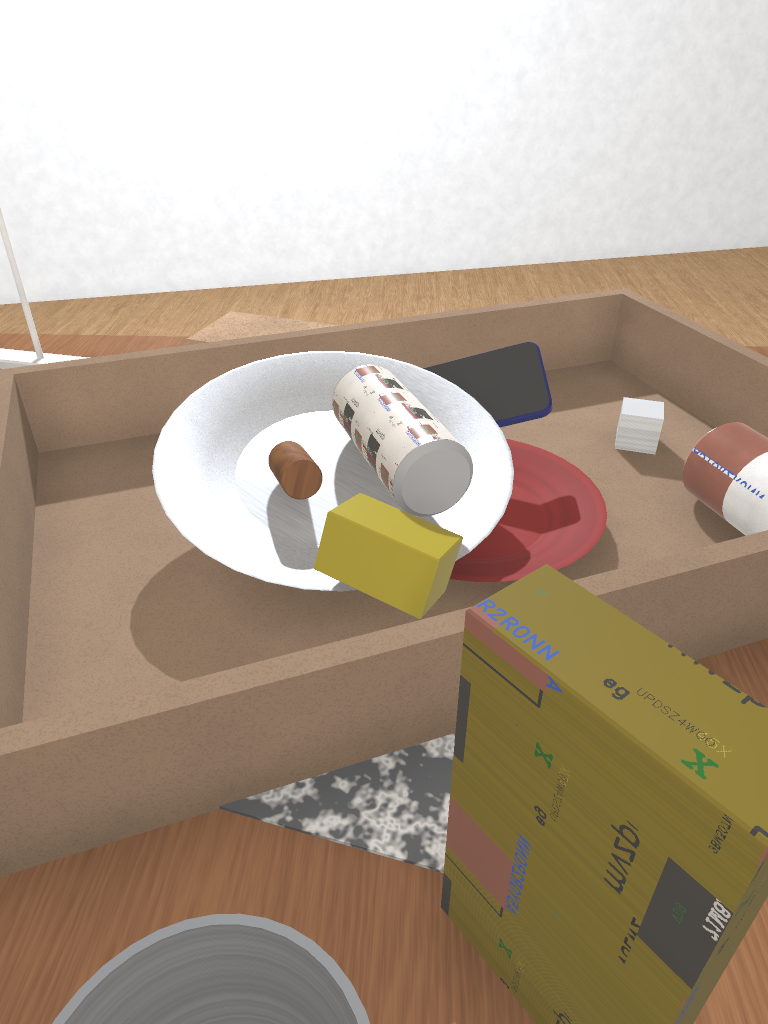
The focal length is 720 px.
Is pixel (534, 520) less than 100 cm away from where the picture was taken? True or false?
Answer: True.
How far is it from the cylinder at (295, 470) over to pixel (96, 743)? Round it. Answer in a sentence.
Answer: Measured in 3D, the distance from the cylinder at (295, 470) to pixel (96, 743) is 22 cm.
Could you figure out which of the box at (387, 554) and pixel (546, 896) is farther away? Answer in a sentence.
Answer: Given the box at (387, 554) and pixel (546, 896), the farther one from the lens is the box at (387, 554).
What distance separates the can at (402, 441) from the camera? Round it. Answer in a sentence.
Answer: The depth of the can at (402, 441) is 43 cm.
